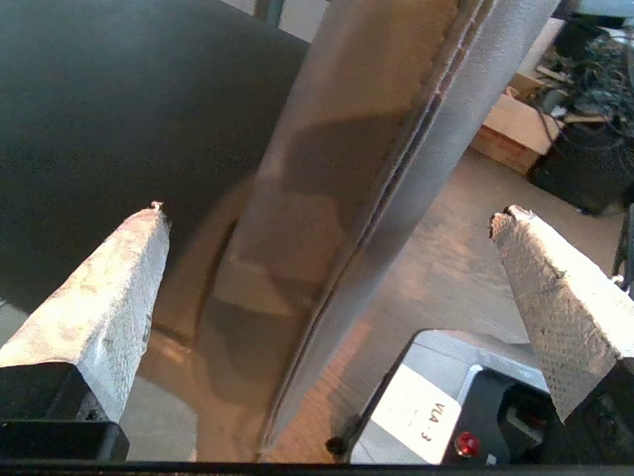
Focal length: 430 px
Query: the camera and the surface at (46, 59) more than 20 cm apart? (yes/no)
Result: yes
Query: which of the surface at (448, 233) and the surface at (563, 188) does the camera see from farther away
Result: surface at (563, 188)
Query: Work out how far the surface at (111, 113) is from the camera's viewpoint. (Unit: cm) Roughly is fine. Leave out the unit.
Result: 31
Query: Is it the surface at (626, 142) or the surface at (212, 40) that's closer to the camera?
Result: surface at (212, 40)
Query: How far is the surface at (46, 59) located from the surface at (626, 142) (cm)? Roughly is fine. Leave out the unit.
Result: 154
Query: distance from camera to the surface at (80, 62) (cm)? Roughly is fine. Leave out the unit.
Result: 34
